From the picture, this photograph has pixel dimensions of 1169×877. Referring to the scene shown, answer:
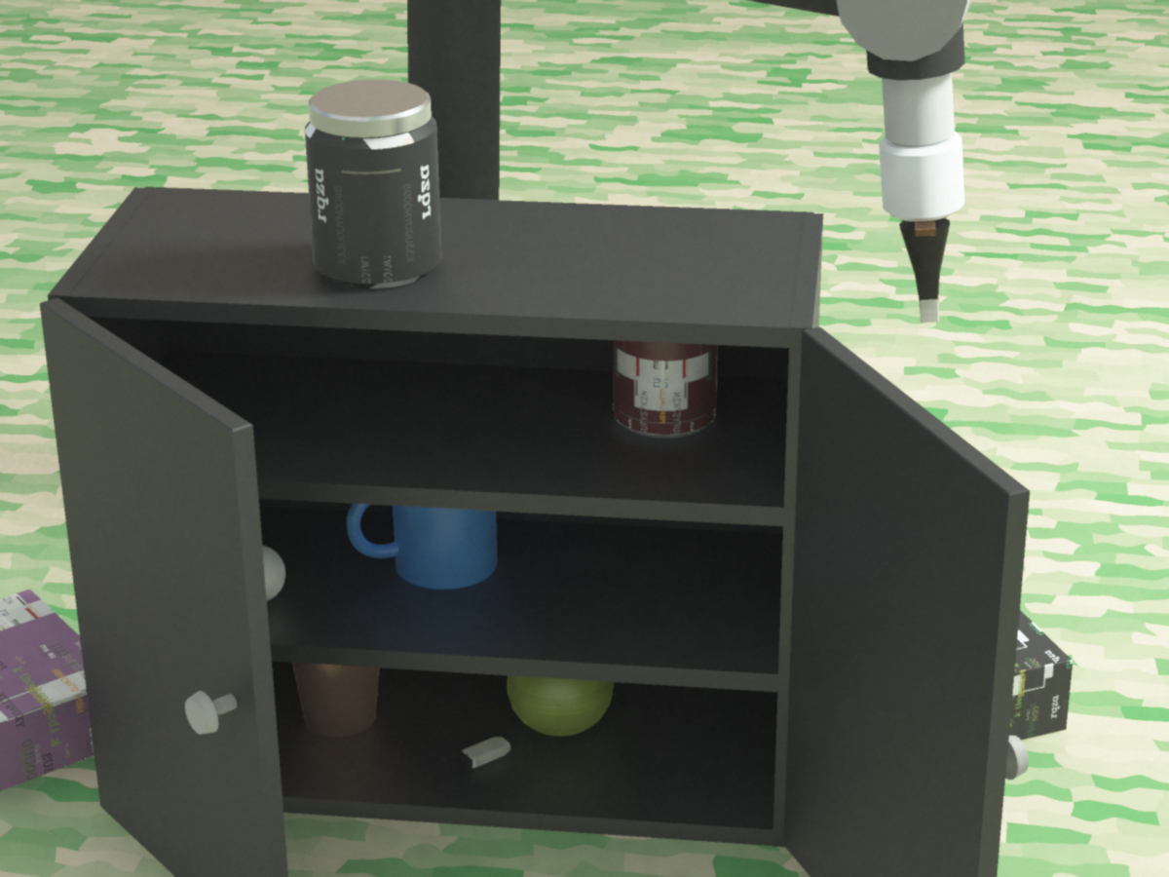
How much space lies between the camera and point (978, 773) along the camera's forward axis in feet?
4.72

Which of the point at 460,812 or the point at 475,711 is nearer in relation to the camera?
the point at 460,812

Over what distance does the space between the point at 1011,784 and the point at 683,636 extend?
29.0cm

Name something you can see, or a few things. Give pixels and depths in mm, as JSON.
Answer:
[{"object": "plug", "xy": [483, 752], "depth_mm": 1802}]

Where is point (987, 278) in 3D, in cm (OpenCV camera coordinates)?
(44.7, -17.8, 266.1)

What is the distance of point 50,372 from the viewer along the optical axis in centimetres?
161.6

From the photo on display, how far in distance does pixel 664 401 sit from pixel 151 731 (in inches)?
16.69

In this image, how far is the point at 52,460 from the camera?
2287mm

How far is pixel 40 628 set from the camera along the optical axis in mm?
1899

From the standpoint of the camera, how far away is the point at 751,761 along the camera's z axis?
1806mm

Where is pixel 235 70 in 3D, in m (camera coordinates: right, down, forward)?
(-0.486, -0.512, 3.336)

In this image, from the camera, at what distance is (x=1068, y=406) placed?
237.2 centimetres

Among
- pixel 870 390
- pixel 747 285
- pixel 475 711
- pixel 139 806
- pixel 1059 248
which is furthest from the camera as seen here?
pixel 1059 248

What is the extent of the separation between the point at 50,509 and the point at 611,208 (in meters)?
0.72

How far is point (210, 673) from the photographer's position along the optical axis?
155.2 cm

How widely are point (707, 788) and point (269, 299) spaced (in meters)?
0.50

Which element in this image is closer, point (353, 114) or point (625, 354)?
point (353, 114)

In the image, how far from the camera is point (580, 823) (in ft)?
5.74
